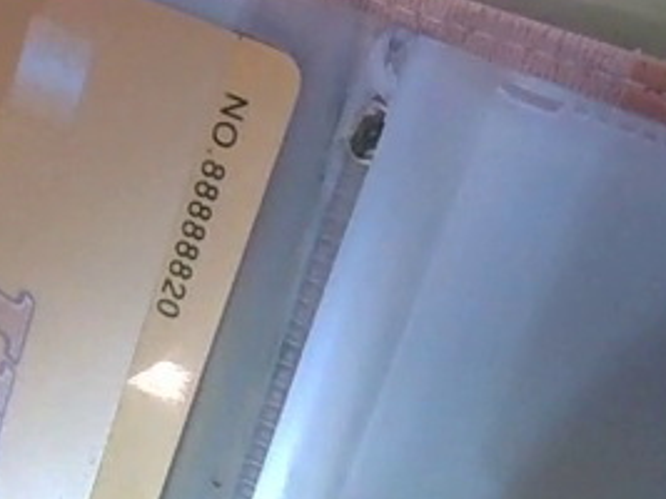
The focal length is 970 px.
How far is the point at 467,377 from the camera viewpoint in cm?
10.2

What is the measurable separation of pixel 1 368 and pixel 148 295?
23mm

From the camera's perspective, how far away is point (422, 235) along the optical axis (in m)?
0.10

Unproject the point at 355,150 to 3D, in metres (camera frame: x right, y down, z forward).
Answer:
(0.002, -0.010, 0.101)

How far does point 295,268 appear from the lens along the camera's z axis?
10.5 cm

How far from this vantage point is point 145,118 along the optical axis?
0.11 meters

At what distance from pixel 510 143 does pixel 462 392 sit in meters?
0.03

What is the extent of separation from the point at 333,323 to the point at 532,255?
2.3cm

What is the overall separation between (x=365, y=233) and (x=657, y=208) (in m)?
0.03

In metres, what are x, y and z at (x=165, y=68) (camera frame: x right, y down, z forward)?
(-0.018, -0.020, 0.105)

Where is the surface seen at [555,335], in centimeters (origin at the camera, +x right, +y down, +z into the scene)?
(2.2, 0.9, 9.8)

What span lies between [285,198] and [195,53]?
0.02m

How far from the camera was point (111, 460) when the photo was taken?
0.381 feet

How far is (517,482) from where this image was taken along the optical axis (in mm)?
103

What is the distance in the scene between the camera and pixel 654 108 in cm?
9.2

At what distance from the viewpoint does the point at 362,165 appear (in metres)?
0.10

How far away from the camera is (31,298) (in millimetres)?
115

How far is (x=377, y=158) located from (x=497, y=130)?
13 millimetres
